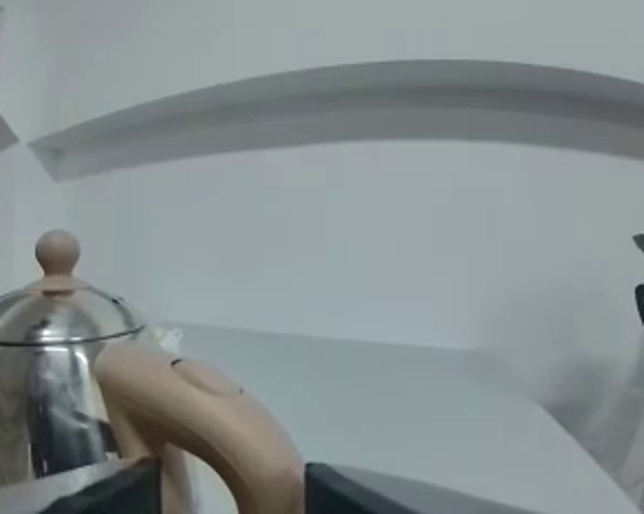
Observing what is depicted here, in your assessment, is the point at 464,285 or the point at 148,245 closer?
the point at 464,285

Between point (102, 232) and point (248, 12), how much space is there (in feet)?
2.98

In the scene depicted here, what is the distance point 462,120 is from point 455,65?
161 millimetres

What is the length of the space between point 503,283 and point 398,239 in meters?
0.31

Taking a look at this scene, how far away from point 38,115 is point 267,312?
119.0 cm

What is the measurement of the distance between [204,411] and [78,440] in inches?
2.02

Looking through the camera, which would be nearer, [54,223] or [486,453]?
[486,453]

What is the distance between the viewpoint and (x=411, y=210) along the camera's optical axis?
94.2 cm

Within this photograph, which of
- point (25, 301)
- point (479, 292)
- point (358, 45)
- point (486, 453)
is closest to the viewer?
point (25, 301)

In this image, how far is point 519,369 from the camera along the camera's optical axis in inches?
35.05

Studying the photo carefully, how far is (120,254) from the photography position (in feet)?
3.54

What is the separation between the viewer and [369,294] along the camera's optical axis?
0.95 metres

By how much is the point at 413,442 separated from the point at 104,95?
126.0 cm

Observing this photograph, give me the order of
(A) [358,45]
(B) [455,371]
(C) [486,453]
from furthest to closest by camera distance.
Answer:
(A) [358,45] > (B) [455,371] > (C) [486,453]

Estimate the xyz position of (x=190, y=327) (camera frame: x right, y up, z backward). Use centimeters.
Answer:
(-40.4, -21.8, -96.8)

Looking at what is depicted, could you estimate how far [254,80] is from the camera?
862 millimetres

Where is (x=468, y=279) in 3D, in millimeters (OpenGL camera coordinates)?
(396, -52, -917)

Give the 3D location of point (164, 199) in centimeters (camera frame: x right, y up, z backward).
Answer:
(-52.3, 20.9, -105.1)

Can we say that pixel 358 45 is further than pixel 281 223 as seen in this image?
No

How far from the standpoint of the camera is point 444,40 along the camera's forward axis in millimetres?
787

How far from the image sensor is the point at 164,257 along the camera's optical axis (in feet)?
3.44

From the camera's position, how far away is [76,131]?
995 mm

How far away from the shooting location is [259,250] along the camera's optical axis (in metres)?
1.00
